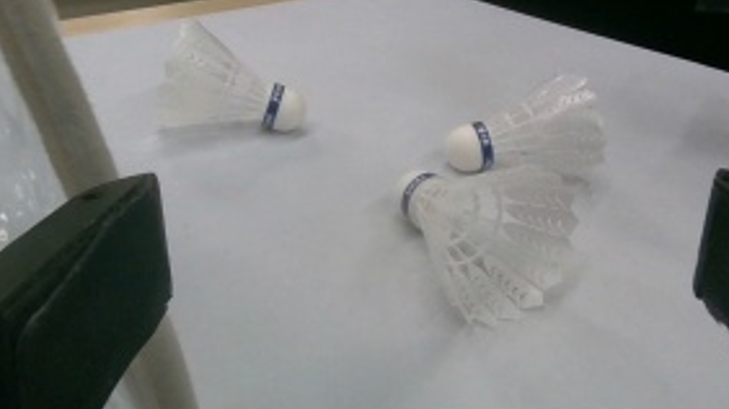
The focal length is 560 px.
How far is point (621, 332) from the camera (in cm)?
22.3
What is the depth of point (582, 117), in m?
0.291
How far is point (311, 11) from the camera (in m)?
0.543
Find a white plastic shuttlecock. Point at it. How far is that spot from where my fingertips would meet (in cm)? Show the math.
Where the fingertips would meet: pixel (423, 195), depth ≈ 11.4 cm
White plastic shuttlecock: pixel (495, 218), depth ≈ 24.3 cm
Forward = object depth − fingertip depth = 24.3 − 11.4 = 12.9 cm
Right of the fingertips ≈ 4.2 cm
Down from the fingertips ≈ 1.9 cm
Straight-line distance = √(forward² + right² + down²) = √(12.9² + 4.2² + 1.9²) = 13.7 cm
